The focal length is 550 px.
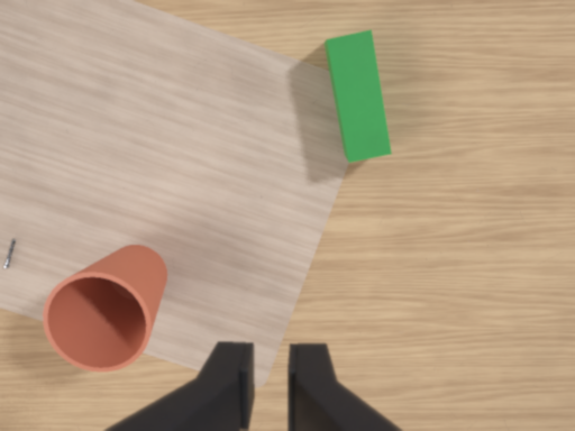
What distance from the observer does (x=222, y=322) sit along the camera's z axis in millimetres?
441

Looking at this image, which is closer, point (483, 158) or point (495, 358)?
point (483, 158)

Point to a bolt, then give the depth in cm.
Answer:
(9, 254), 42.6 cm

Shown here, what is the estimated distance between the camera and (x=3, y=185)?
1.365 ft

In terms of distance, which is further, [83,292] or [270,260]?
[270,260]

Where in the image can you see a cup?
(107, 310)

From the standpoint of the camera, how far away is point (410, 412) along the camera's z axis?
1.504 ft

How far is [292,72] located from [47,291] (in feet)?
0.840

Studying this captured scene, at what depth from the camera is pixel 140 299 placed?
340 mm

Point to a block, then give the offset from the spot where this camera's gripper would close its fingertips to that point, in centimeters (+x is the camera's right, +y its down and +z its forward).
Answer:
(357, 95), offset (5.0, -12.2, 20.4)

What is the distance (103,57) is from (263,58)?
4.46 inches

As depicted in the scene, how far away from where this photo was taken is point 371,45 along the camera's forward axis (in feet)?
1.153

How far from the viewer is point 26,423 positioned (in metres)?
0.467

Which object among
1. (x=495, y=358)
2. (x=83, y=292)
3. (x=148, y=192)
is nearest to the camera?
(x=83, y=292)

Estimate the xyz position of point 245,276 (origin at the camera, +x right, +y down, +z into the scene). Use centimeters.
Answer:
(-3.3, 4.8, 43.1)

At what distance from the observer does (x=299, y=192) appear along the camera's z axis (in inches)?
16.28

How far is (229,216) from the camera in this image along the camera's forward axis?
1.375 ft

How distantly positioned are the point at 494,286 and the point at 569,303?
0.061m

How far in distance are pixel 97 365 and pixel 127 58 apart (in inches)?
8.31

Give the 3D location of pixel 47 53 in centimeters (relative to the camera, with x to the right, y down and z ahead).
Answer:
(-17.0, -11.5, 39.2)
